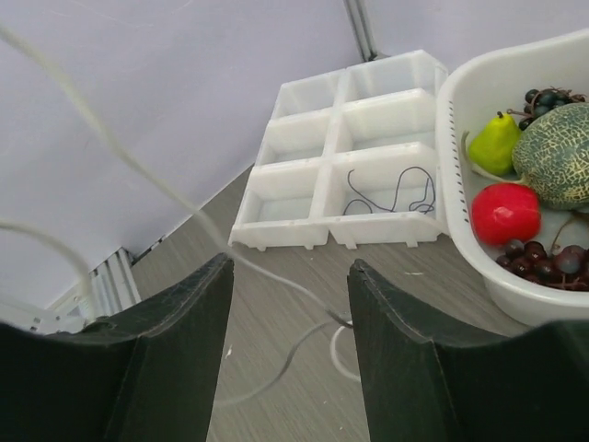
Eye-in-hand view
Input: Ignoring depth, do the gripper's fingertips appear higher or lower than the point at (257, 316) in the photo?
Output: higher
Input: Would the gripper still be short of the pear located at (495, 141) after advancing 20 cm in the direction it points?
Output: yep
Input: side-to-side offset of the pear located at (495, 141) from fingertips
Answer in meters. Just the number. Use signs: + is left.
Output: -0.262
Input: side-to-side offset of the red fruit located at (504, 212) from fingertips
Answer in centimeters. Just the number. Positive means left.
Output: -23.9
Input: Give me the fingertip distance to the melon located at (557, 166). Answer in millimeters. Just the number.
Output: 374
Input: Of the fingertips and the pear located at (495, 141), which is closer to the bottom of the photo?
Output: the fingertips
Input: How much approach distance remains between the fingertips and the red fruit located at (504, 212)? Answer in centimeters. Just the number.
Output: 18.7
